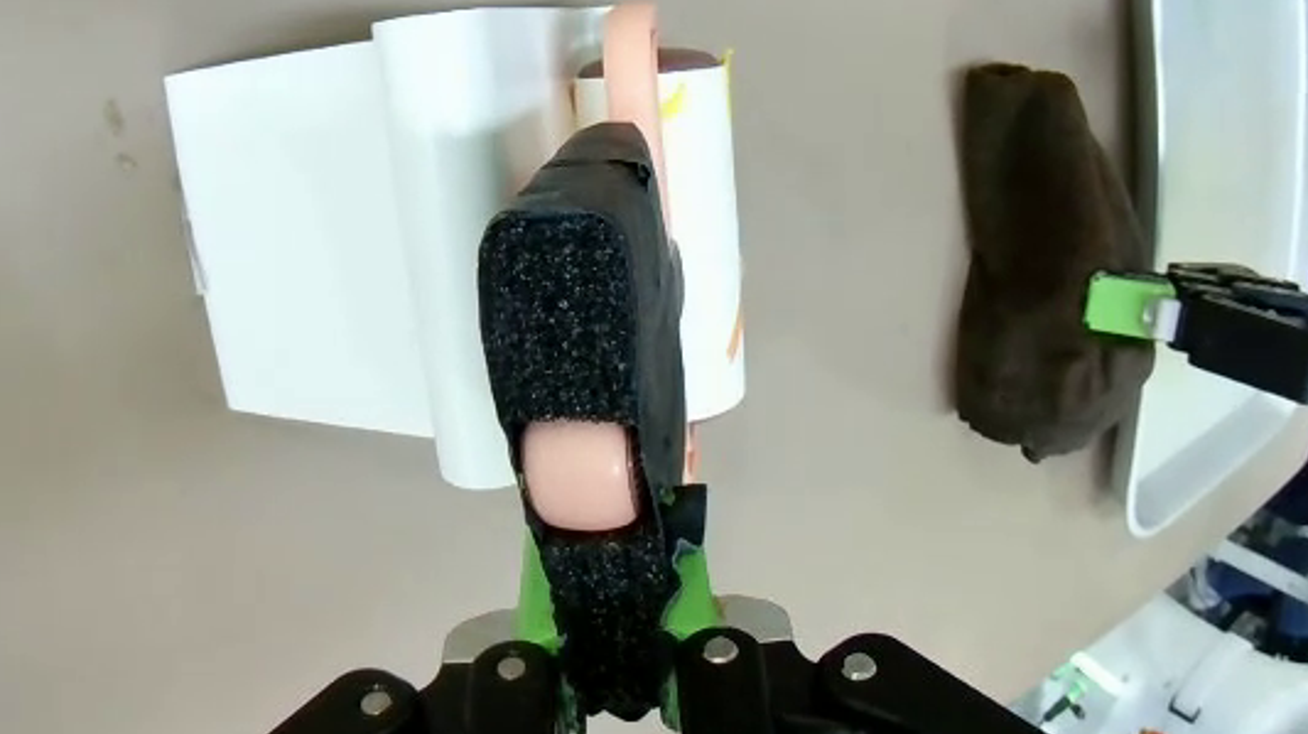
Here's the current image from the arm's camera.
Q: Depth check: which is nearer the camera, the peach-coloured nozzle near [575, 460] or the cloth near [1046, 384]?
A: the peach-coloured nozzle
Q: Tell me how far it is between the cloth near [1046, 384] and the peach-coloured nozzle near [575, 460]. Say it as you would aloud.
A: thirty-two centimetres
